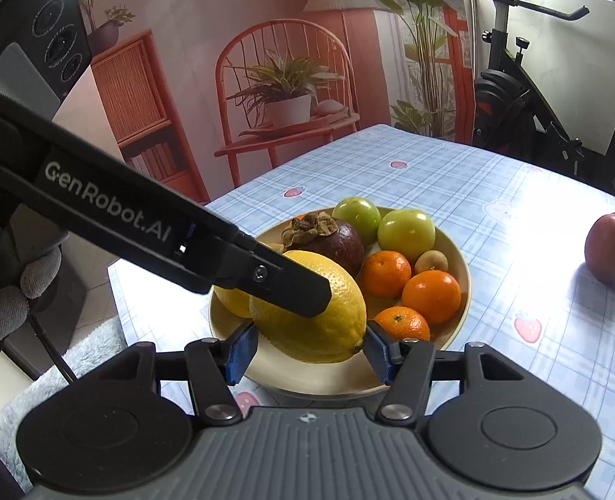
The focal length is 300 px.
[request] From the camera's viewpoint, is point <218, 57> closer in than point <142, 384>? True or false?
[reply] false
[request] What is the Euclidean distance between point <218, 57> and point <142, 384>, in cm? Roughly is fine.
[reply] distance from point <218, 57> to point <142, 384> is roughly 80 centimetres
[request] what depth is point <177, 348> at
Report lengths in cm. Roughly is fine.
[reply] Point <177, 348> sits 21 centimetres from the camera.
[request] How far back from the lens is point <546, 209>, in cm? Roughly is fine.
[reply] Point <546, 209> is at a depth of 26 centimetres.
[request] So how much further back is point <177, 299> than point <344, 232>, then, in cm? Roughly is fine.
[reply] The extra depth of point <177, 299> over point <344, 232> is 6 centimetres.
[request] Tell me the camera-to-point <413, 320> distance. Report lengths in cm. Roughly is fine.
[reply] In this image, the depth of point <413, 320> is roughly 15 centimetres.
